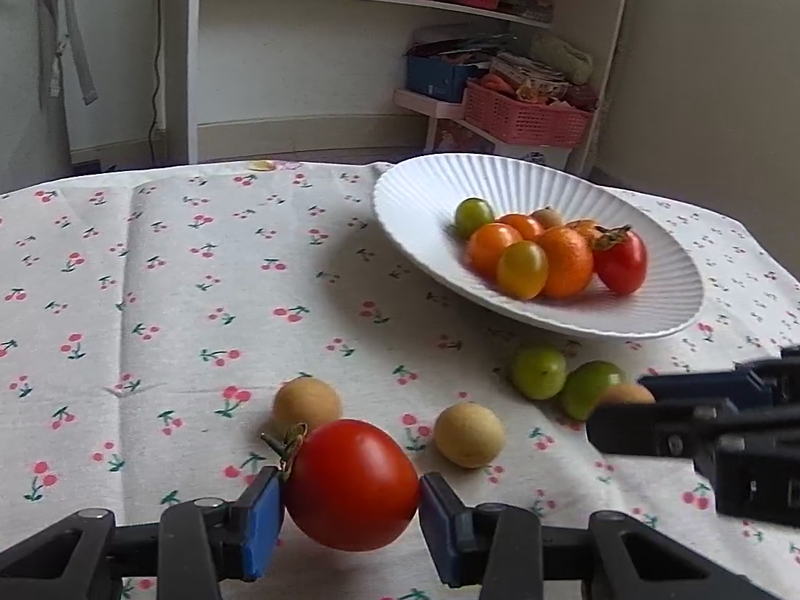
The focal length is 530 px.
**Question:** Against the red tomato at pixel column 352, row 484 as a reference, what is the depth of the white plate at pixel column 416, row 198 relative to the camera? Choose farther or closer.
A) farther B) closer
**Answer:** A) farther

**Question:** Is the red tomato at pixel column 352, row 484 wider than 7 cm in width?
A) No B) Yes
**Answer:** A) No

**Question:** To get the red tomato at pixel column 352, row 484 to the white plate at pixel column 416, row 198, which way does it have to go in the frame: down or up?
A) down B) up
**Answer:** B) up

